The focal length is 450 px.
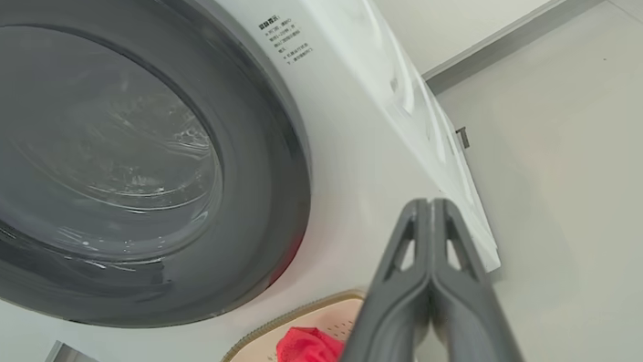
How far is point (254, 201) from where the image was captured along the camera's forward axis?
1.595 feet

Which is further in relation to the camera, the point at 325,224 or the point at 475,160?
the point at 475,160

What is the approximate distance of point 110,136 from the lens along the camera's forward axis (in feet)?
1.819

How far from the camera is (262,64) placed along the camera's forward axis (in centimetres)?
41.5

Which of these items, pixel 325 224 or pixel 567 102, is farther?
pixel 567 102

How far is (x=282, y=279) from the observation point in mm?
587

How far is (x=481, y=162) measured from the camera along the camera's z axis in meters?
0.796

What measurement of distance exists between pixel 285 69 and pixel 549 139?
50.3 cm

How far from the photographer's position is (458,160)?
71.0 centimetres

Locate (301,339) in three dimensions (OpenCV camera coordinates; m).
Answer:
(-0.024, 0.189, 0.538)

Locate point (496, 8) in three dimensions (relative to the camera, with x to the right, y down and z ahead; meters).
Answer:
(0.375, -0.375, 0.938)

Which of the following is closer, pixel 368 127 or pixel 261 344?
pixel 368 127

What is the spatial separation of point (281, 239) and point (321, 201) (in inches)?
2.45

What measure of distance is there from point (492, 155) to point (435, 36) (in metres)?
0.343

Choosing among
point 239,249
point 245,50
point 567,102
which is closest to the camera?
point 245,50

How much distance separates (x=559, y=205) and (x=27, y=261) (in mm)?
686

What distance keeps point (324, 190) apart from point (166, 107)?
0.605 feet

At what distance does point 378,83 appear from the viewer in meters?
0.492

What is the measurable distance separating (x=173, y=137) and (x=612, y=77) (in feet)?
2.327

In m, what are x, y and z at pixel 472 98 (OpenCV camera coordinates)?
(0.338, -0.189, 0.981)

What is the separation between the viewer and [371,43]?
0.596 meters

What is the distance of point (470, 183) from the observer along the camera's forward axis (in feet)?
2.262

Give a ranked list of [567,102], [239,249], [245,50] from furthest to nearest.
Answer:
[567,102] > [239,249] > [245,50]
